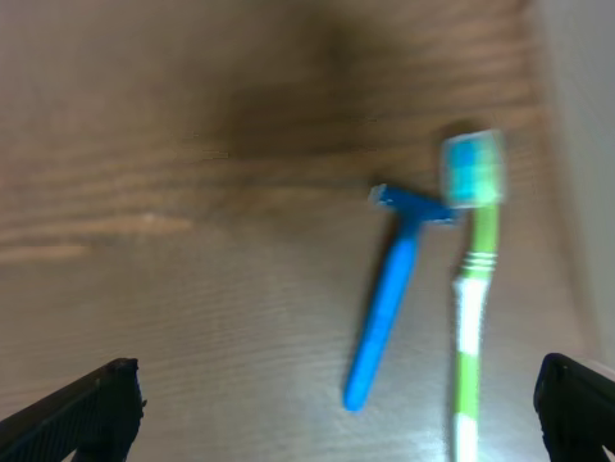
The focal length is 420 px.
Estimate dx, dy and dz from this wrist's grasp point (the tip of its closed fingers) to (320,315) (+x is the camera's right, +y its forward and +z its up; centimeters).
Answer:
(0.3, 12.4, -1.0)

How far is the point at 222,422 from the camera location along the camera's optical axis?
225 millimetres

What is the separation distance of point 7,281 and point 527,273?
0.931ft

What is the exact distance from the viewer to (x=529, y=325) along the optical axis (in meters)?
0.21

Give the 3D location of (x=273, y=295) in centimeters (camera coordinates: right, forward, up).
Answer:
(-1.8, 22.3, -3.4)

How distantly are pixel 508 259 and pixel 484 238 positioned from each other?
0.02m

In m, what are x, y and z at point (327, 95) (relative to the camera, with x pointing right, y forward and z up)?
(0.011, 0.221, 0.072)

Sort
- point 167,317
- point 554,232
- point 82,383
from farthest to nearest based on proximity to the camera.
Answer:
1. point 167,317
2. point 554,232
3. point 82,383

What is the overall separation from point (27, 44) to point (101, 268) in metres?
0.14

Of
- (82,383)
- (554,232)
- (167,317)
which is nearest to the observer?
(82,383)

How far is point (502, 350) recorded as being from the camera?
0.21 meters

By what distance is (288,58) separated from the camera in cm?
22.4

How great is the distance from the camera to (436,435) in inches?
8.30

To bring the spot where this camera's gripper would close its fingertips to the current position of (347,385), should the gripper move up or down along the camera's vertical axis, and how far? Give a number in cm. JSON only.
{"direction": "down", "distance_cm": 4.5}

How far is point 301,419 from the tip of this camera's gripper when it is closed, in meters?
0.14

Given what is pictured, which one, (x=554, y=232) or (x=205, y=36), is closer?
(x=554, y=232)

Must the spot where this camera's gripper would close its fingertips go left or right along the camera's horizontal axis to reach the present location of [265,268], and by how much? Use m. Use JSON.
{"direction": "left", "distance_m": 0.026}

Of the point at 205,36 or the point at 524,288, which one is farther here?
the point at 205,36

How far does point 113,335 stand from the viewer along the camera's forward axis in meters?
0.23

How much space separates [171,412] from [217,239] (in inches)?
3.82

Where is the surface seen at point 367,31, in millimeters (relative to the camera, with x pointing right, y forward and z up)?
(32, 219, 106)

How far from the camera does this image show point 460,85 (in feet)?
0.70

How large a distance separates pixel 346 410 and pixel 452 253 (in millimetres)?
98

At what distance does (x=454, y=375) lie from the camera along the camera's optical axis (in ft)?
0.69

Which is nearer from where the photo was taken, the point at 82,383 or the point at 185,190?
the point at 82,383

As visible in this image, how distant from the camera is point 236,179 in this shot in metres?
0.23

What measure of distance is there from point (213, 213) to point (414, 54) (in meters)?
0.14
